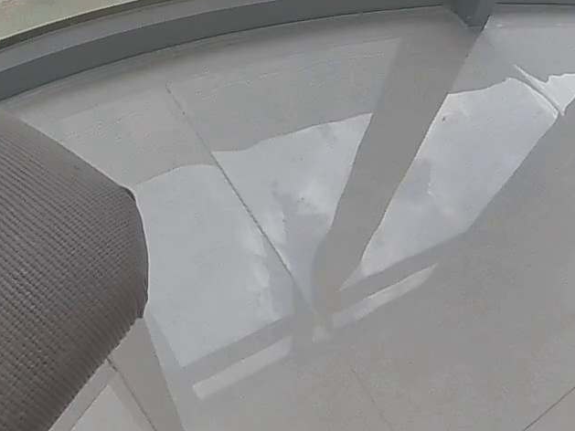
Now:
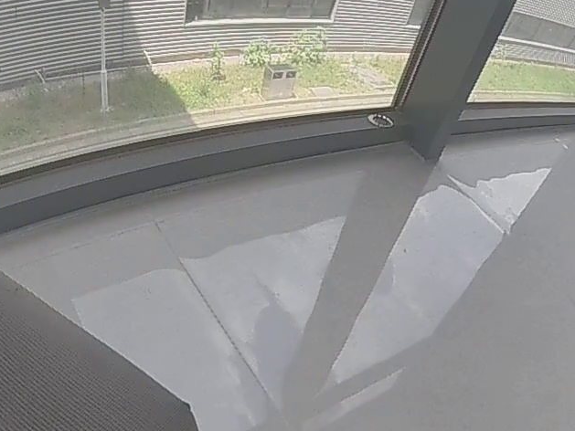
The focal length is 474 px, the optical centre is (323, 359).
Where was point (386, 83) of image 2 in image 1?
out of view
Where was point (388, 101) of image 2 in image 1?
out of view
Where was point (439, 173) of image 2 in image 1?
[484, 44]
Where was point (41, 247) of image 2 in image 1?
[43, 118]
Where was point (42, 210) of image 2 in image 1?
[43, 79]
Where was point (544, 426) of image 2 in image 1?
out of view
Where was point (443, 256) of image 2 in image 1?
[487, 131]
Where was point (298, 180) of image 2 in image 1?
[326, 45]
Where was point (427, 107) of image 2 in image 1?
out of view
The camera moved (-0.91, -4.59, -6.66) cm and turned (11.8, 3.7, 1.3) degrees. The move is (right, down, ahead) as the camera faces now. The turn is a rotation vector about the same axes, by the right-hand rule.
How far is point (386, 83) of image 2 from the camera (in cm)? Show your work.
In image 1: out of view, so can't triangulate
Depth by eye ≈ 116.5 cm
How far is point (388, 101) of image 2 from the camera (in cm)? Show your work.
In image 1: out of view, so can't triangulate
Depth by eye ≈ 122.9 cm
